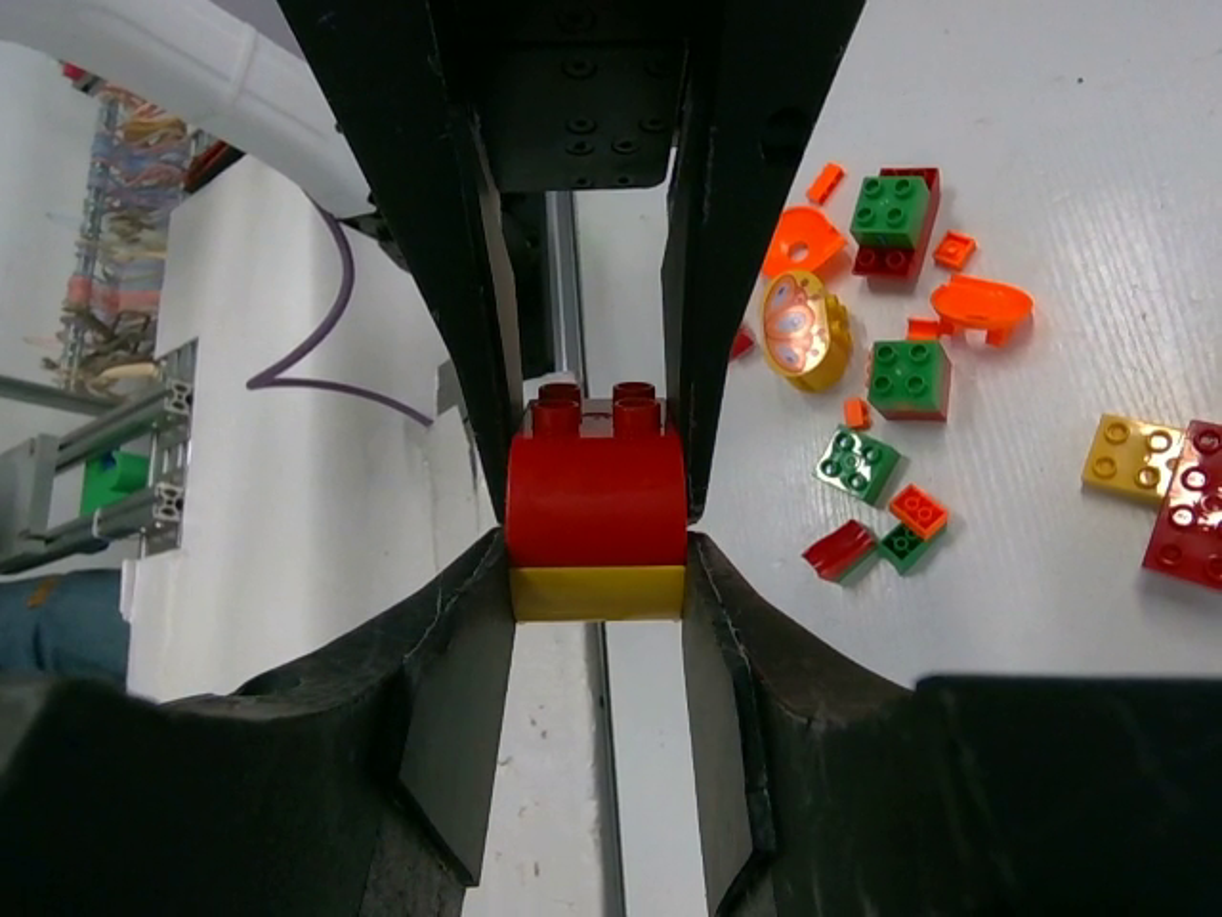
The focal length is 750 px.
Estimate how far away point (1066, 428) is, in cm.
35.8
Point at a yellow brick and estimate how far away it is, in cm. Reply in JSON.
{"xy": [1133, 455], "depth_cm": 32.5}
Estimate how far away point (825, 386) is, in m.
0.424
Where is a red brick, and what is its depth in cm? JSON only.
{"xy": [1192, 501], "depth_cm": 29.8}
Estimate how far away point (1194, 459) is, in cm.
30.1
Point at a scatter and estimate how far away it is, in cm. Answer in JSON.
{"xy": [883, 363], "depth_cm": 37.3}
